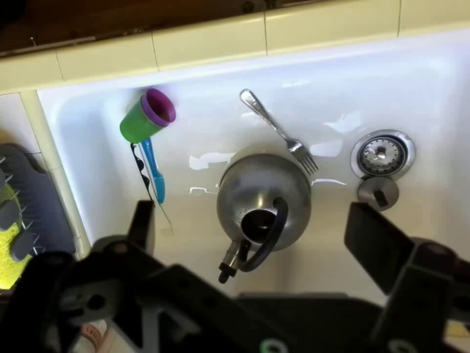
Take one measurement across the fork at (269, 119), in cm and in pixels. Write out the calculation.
Physical span ≈ 21.8 cm
Edges: (243, 90), (316, 171)
Apparent span = √((316 - 243)² + (171 - 90)²) = 109 px
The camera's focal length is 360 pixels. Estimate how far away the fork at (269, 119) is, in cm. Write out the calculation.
Depth = focal length × physical span / apparent span = 360 × 21.8 / 109 = 72.0 cm
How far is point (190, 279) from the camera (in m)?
0.09
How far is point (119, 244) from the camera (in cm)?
11.6
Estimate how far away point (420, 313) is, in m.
0.08
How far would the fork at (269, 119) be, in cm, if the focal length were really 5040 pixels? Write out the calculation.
Depth = focal length × physical span / apparent span = 5040 × 21.8 / 109 = 1008.0 cm
